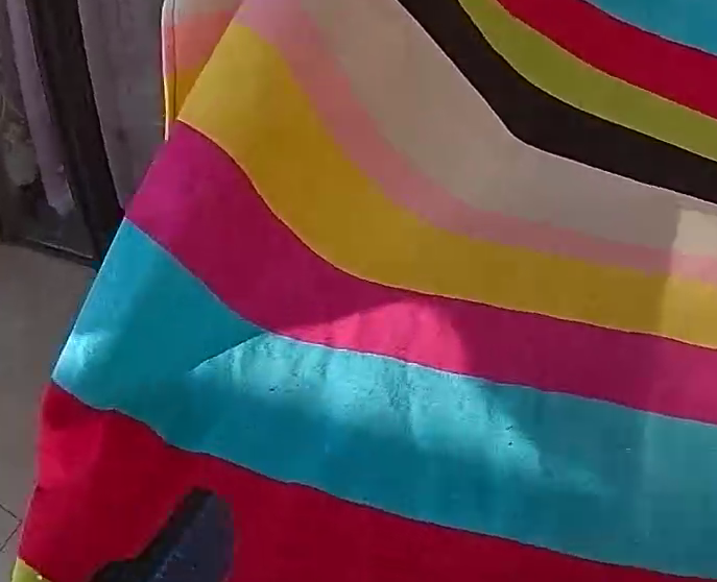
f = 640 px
Prompt: The point at column 54, row 185 further away than the point at column 407, row 74?
Response: yes

Prompt: Is a striped cloth visible?
Response: yes

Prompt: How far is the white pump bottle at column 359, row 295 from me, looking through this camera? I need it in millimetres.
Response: white pump bottle not found

